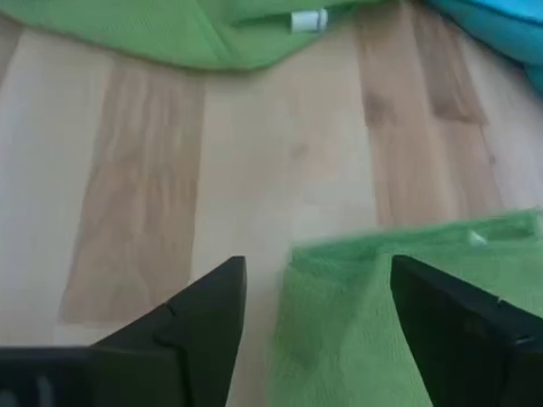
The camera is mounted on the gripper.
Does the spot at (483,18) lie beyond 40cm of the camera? no
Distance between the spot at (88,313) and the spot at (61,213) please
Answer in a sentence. The spot at (88,313) and the spot at (61,213) sit about 4.4cm from each other.
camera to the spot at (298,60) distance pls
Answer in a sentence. The spot at (298,60) sits 21.1cm from the camera.
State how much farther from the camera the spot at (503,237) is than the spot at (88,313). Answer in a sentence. The front-to-back separation from the spot at (88,313) back to the spot at (503,237) is 4.0cm.
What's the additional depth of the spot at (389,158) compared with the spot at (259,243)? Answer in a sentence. The additional distance from the camera to the spot at (389,158), beyond the spot at (259,243), is 3.2cm.
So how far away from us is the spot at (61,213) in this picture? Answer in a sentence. The spot at (61,213) has a depth from the camera of 15.4cm.
